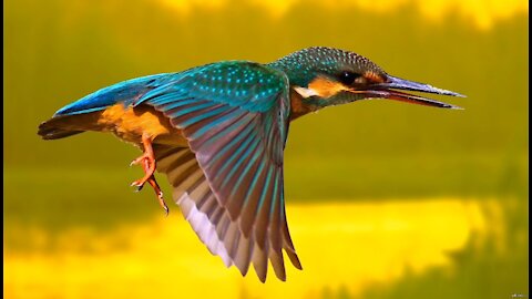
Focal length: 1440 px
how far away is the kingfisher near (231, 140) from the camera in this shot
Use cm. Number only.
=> 51.8
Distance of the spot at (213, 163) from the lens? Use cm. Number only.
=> 50.3
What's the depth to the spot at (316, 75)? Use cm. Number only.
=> 56.6
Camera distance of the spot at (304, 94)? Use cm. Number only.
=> 56.7
